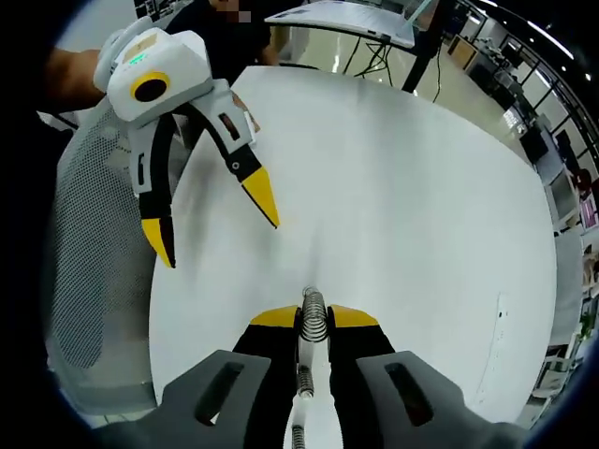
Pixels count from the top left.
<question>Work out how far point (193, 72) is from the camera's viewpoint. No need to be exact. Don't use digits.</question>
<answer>Eight centimetres.</answer>
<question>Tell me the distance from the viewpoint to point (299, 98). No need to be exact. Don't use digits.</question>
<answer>Thirty centimetres.</answer>
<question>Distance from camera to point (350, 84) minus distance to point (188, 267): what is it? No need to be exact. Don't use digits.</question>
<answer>Thirteen centimetres.</answer>
